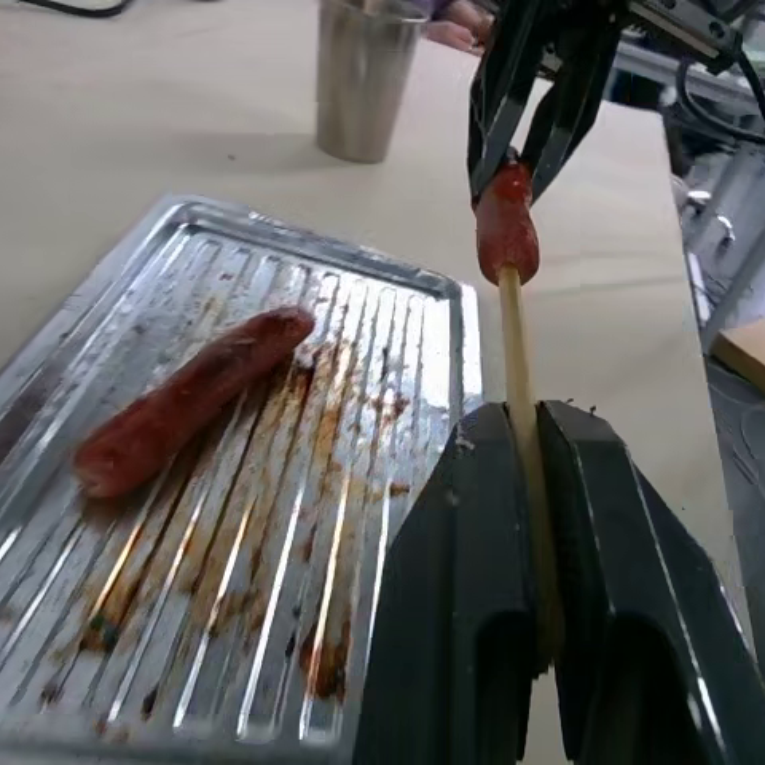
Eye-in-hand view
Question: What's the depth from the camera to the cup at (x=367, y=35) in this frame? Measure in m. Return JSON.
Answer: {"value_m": 0.356}

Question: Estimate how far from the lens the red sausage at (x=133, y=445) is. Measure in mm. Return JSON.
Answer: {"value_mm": 168}

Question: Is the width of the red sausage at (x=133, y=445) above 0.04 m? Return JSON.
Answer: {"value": false}

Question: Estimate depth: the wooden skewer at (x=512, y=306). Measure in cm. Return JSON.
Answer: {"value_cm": 12.2}

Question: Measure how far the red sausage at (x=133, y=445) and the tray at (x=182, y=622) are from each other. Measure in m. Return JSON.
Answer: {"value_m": 0.052}

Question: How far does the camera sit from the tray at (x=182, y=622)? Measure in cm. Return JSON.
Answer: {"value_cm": 14.3}

